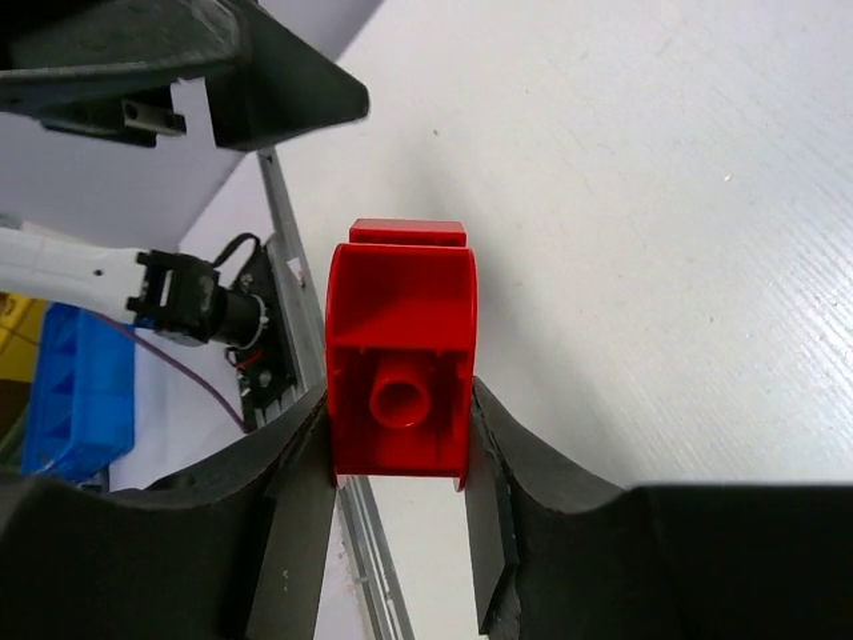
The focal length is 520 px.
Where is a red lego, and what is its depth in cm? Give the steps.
Pixel: (401, 306)
Endpoints: (327, 349), (474, 355)
Size in pixels = √((474 - 327)² + (355 - 349)²) = 147 px
Real size ≈ 3.2 cm
Depth = focal length × real size / size in pixels = 520 × 3.2 / 147 = 11.3 cm
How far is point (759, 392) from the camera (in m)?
0.279
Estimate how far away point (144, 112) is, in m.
0.202
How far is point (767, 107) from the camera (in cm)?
31.2
